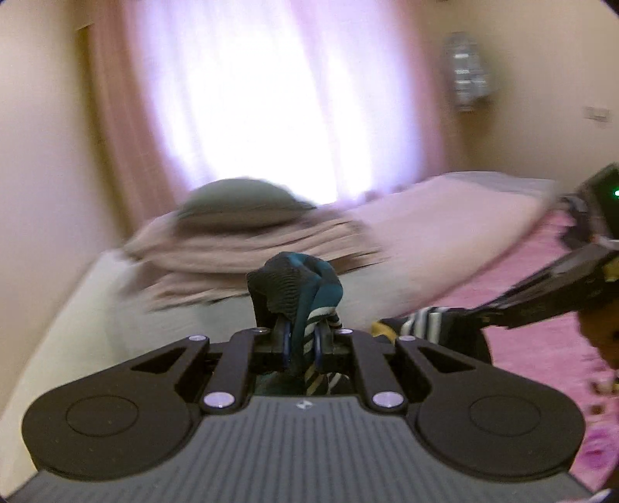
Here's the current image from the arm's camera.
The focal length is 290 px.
How much distance separates the camera from point (x=200, y=330)? Answer in inches. Tell me briefly. I'd say 26.8 inches.
Give me the range from the camera to point (x=131, y=219). Answer in inches. Tell me briefly. I'd say 50.5 inches.
How much distance separates the camera from point (x=190, y=383)? Answer in inches. Tell me briefly. Looks like 2.8 inches.
How distant is point (x=190, y=383) from point (x=320, y=301)? Answer in inches. Tell me briefly. Around 2.9 inches.
